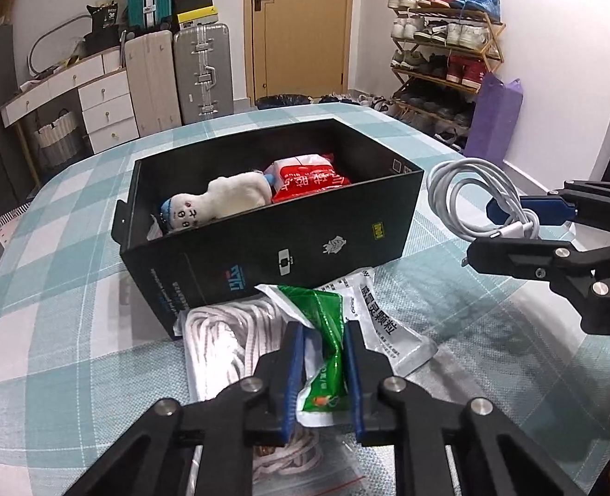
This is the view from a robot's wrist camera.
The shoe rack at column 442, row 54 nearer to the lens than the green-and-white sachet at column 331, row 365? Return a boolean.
False
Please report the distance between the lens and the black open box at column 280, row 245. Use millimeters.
Maybe 150 millimeters.
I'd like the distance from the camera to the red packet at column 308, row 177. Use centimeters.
That's 20.3 centimeters.
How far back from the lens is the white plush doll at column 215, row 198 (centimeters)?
Its depth is about 21.0 centimeters.
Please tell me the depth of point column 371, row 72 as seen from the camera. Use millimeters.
Its depth is about 2050 millimeters.
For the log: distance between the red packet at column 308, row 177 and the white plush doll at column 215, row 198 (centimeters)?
I get 7.3 centimeters.
